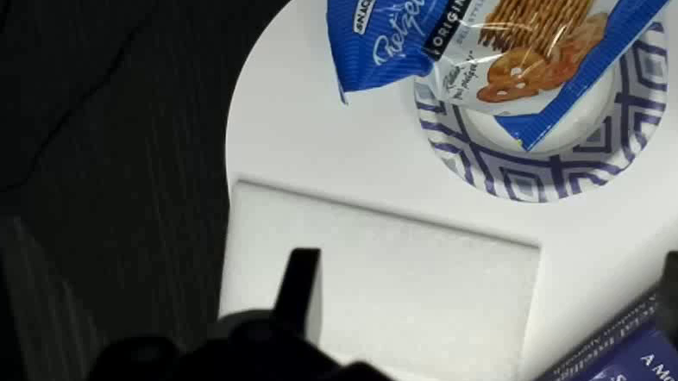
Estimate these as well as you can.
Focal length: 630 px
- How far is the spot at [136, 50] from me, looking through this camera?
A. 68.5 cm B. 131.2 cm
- B
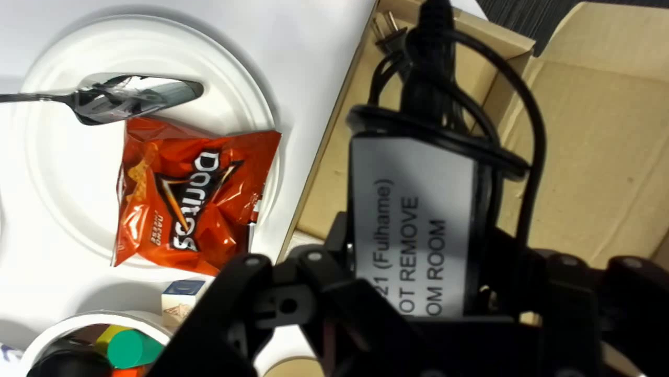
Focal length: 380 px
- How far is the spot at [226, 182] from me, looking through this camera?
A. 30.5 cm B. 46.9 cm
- A
